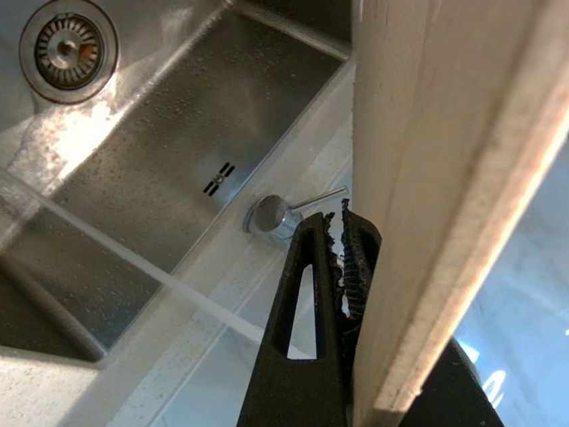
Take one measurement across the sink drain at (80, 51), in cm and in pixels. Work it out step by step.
Physical size ≈ 10.7 cm
Edges: (19, 51), (117, 51)
Apparent size = 117 - 19 = 98 px
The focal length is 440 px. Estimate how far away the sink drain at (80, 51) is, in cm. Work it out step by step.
Distance from the camera = focal length · physical size / apparent size = 440 · 10.7 / 98 = 48.0 cm
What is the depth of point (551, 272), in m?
0.558
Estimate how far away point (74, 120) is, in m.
0.492
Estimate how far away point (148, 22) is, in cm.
51.0
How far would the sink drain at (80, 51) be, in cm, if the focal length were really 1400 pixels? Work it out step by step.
Distance from the camera = focal length · physical size / apparent size = 1400 · 10.7 / 98 = 152.9 cm
